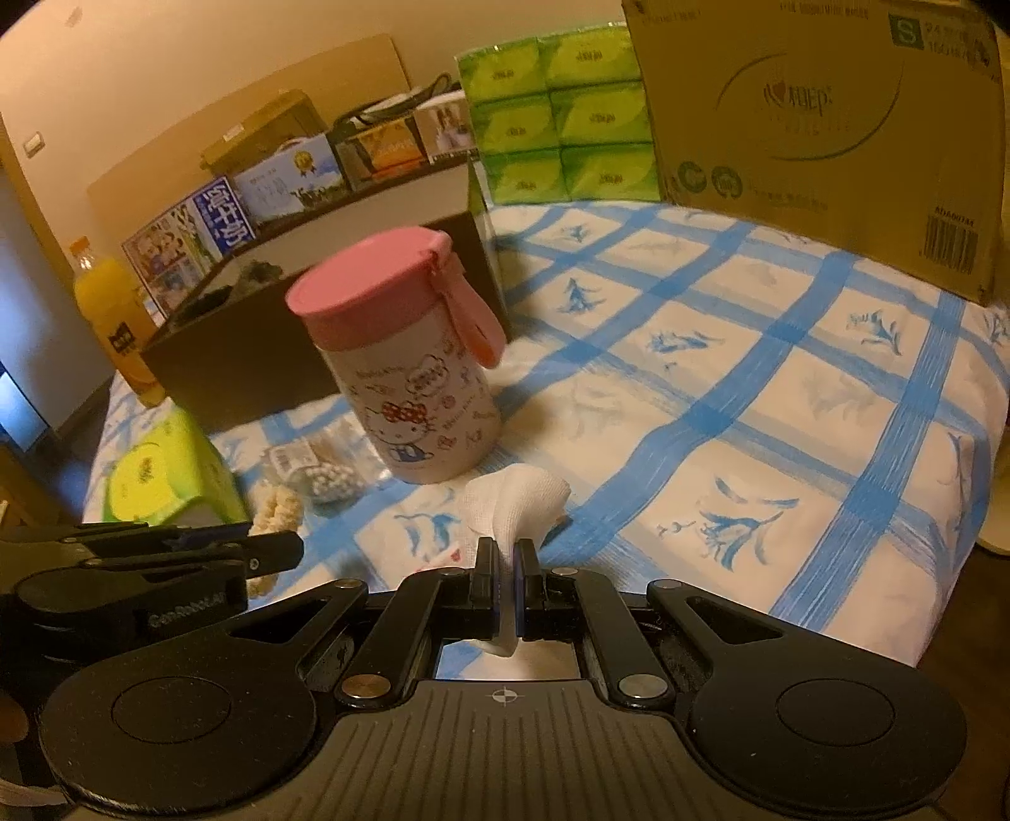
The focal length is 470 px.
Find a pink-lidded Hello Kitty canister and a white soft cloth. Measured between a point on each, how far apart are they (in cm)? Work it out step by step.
Pink-lidded Hello Kitty canister: at (391, 312), depth ~ 22.1 cm
White soft cloth: at (513, 503), depth ~ 15.0 cm
Gap in the image plane ~ 10.0 cm
Depth gap = 22.1 - 15.0 = 7.1 cm
Straight-line distance = sqrt(gap in the image plane**2 + depth gap**2) = sqrt(10.0**2 + 7.1**2) = 12.3 cm
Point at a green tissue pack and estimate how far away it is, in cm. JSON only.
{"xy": [598, 115], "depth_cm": 48.2}
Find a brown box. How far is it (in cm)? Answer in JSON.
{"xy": [240, 363], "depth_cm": 36.6}
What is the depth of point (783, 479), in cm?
22.3
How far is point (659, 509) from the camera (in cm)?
23.7
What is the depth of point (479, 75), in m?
0.513
